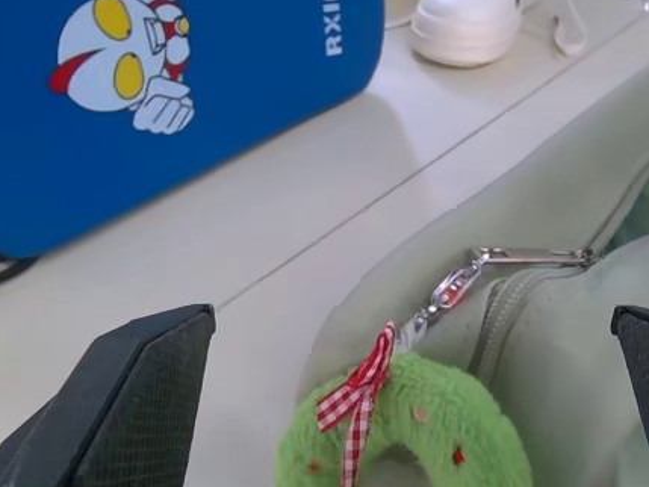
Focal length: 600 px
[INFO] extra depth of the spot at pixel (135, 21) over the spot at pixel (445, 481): 9.1 in
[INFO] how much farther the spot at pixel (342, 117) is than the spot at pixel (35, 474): 17.6 in
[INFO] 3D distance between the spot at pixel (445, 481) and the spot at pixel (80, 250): 13.1 in
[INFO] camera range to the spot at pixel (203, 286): 14.4 in
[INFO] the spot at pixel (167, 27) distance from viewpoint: 14.5 in
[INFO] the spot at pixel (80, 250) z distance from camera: 15.6 in
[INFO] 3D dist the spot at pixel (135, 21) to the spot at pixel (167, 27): 0.8 in
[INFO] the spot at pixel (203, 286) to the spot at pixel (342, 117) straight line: 8.3 in
